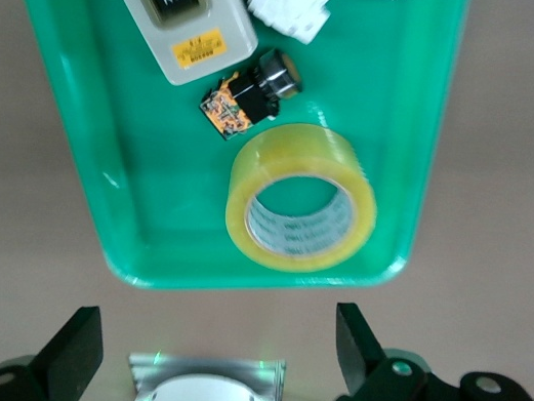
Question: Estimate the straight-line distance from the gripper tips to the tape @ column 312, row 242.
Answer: 6.8 in

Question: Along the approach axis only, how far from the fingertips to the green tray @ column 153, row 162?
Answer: 6.7 in

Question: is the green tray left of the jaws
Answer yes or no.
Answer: Yes

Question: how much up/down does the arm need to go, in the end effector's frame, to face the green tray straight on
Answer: 1.9 in up

